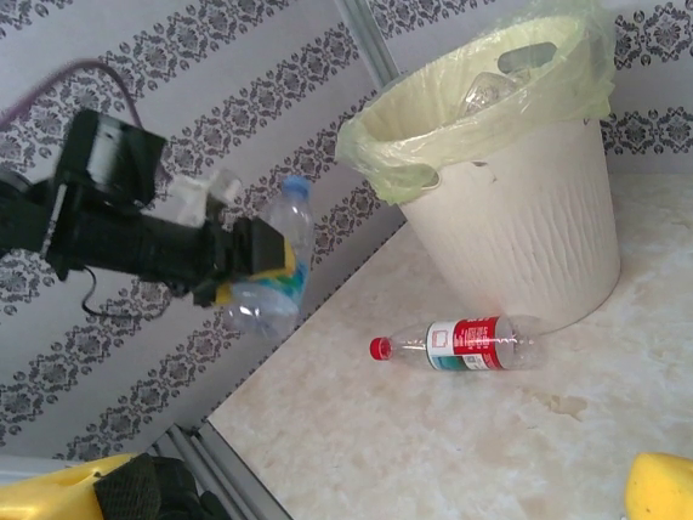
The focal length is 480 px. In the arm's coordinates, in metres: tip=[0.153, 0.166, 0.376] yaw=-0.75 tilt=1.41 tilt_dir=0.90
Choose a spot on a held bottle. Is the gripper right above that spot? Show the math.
Held bottle: at (282, 303)
Spot straight below the gripper: below the image
Gap right in the image: about -0.196 m
Gap up in the image: about 0.348 m
Image right, in the arm's axes = (cos(yaw), sin(yaw)) = (cos(-0.75), sin(-0.75)) = (0.732, -0.682)
Image up, in the arm's axes = (-sin(yaw), cos(yaw)) = (0.682, 0.732)
Move = gap right * image right + gap up * image up = -0.196 * (0.732, -0.682) + 0.348 * (0.682, 0.732) = (0.094, 0.388) m
New position = tip + move = (0.153, 0.166) + (0.094, 0.388) = (0.247, 0.554) m
Distance to move = sqrt(0.094^2 + 0.388^2) = 0.399 m
Lined up (within 0.02 m)? 0.399 >= 0.02, so no
